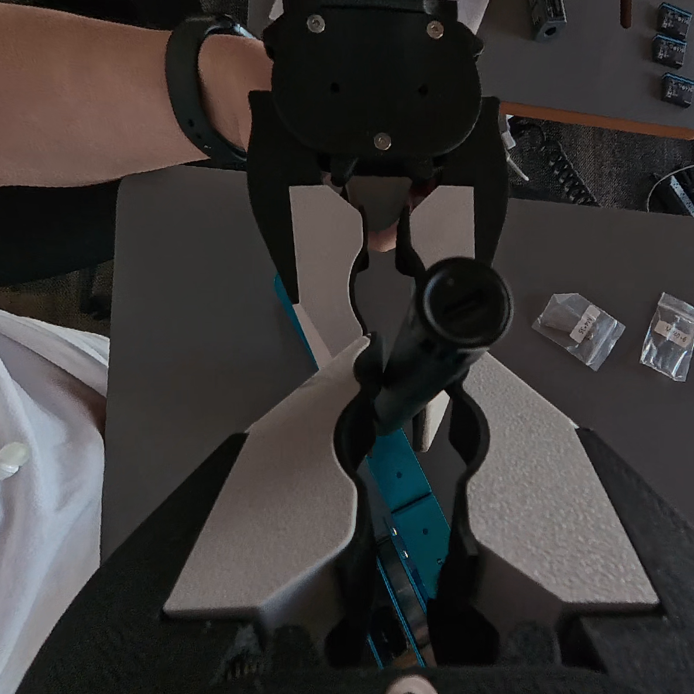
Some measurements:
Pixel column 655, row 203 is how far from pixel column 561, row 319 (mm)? Estimated: 1446 mm.
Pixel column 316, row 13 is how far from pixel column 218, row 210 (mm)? Estimated: 187 mm.
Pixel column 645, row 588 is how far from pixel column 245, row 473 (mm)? Estimated: 67 mm.
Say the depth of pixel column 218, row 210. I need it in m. The depth is 0.340 m.
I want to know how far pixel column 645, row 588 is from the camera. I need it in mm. About 57 mm from the camera.
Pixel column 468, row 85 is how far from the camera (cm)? It's about 16.8 cm away.
